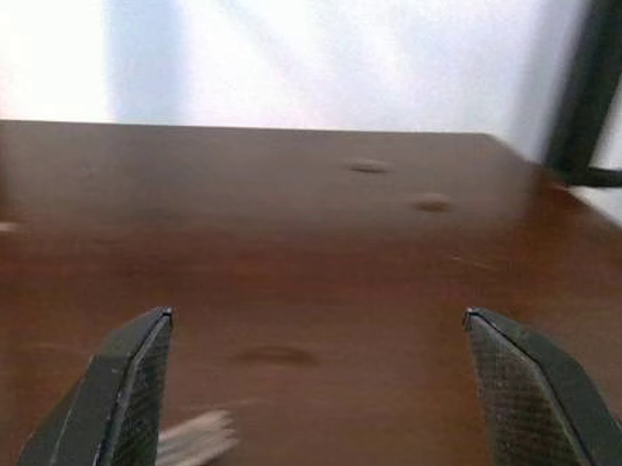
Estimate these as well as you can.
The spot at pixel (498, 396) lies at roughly 98 millimeters from the camera.
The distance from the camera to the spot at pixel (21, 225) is 393 millimeters.
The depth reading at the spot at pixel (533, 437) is 84 millimeters.
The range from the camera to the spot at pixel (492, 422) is 101 millimeters.
